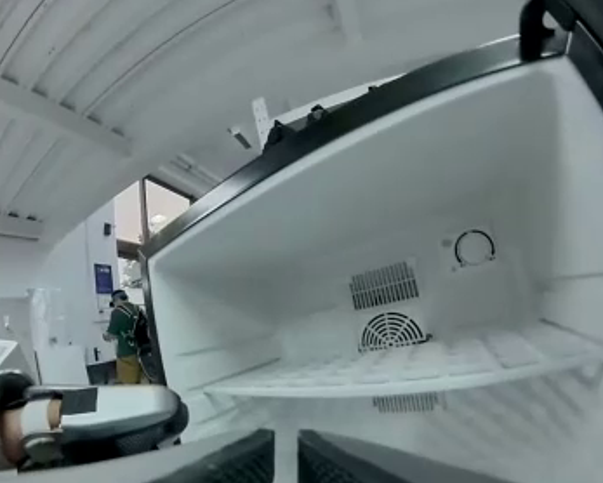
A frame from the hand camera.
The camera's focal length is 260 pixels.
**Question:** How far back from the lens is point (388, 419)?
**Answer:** roughly 292 millimetres

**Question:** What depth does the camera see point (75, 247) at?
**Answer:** roughly 2888 millimetres

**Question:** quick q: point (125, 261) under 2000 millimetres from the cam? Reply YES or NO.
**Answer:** NO

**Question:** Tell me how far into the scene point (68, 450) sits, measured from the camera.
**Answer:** roughly 92 millimetres

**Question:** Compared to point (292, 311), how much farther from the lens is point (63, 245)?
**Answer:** roughly 2332 millimetres

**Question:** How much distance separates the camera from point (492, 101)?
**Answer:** roughly 127 millimetres

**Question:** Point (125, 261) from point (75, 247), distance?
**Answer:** roughly 981 millimetres

